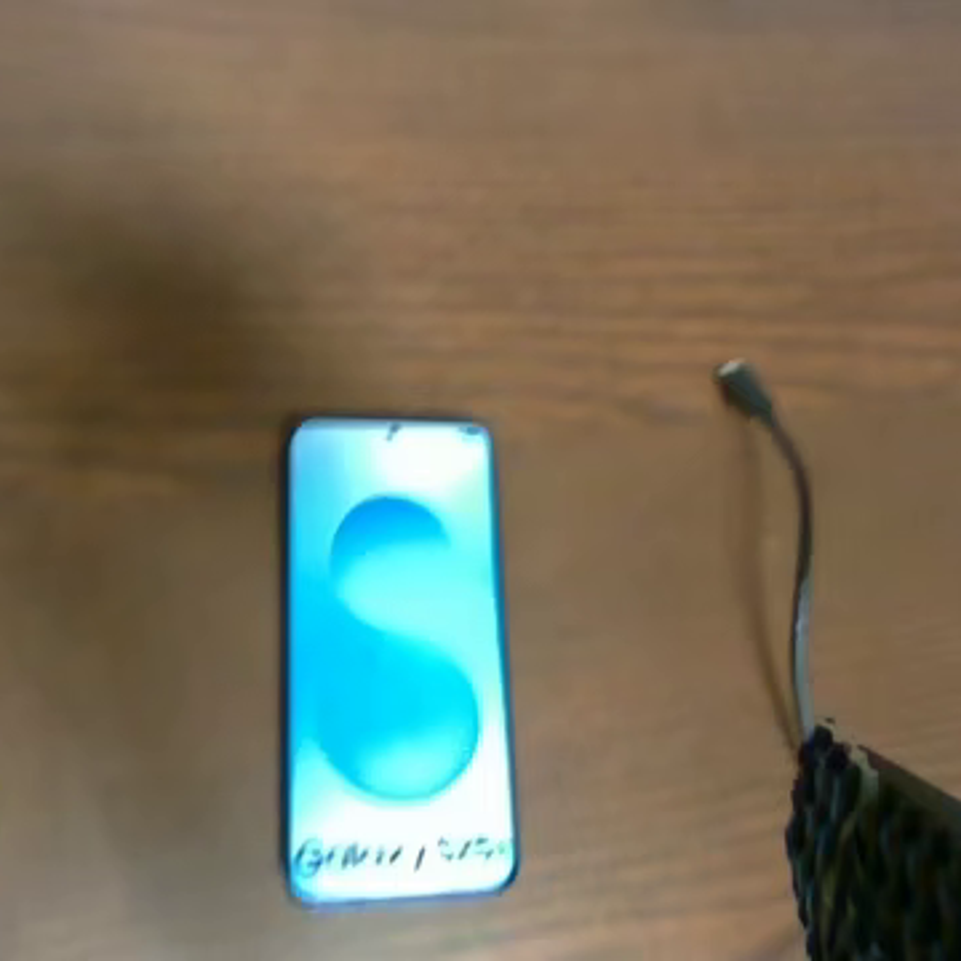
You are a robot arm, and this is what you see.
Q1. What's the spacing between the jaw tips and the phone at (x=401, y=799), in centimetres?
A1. Roughly 19.5 cm

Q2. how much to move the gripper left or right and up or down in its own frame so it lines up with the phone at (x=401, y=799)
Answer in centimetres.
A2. Right by 0.3 cm, down by 14.2 cm

